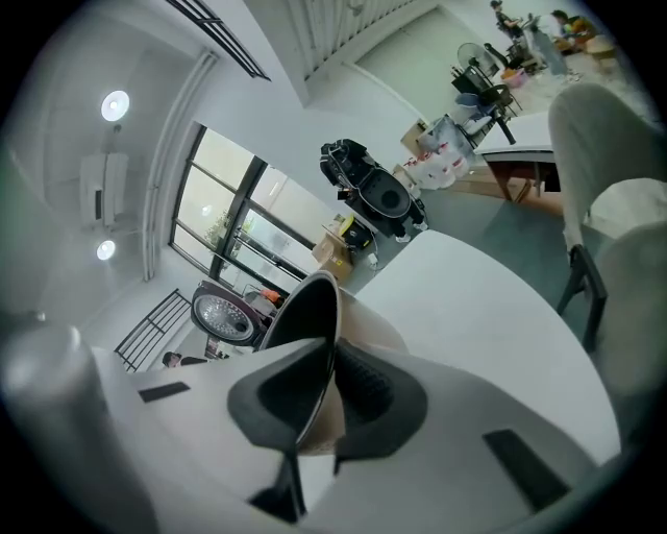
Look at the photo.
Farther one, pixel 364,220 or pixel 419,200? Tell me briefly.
Looks like pixel 364,220.
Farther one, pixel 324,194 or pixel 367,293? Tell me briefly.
Looks like pixel 324,194.
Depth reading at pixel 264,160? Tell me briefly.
Maybe 2.50 meters.
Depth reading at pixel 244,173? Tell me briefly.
Estimated at 2.75 meters.
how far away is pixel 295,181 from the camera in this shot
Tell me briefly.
Approximately 2.67 meters.
